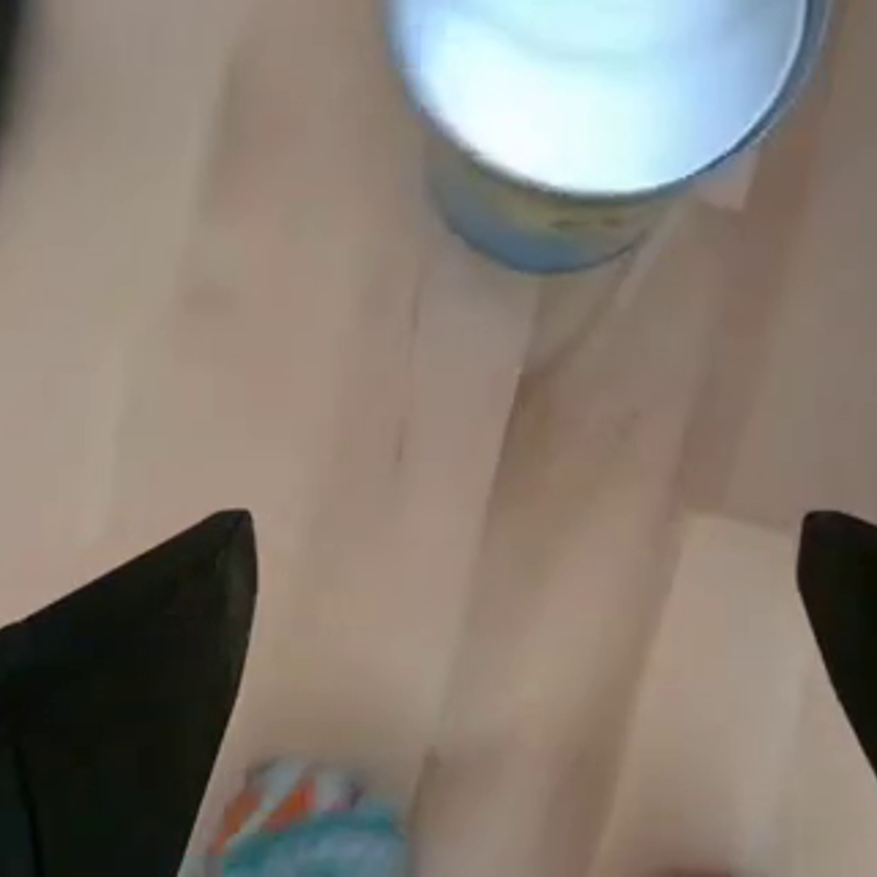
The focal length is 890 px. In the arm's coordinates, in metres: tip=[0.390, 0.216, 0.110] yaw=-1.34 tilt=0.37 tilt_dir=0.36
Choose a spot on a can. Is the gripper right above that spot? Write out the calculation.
Can: at (602, 58)
Spot straight below the gripper: (523, 466)
Gap right in the picture: about 0.009 m
Gap up in the picture: about 0.065 m
Picture right, in the arm's axes = (cos(yaw), sin(yaw)) = (cos(-1.34), sin(-1.34)) = (0.229, -0.973)
Picture up, in the arm's axes = (-sin(yaw), cos(yaw)) = (0.973, 0.229)
Move = gap right * picture right + gap up * picture up = 0.009 * (0.229, -0.973) + 0.065 * (0.973, 0.229) = (0.065, 0.006) m
New position = tip + move = (0.390, 0.216) + (0.065, 0.006) = (0.455, 0.222) m
Distance to move = sqrt(0.065^2 + 0.006^2) = 0.065 m
Lined up (within 0.02 m)? 0.065 >= 0.02, so no
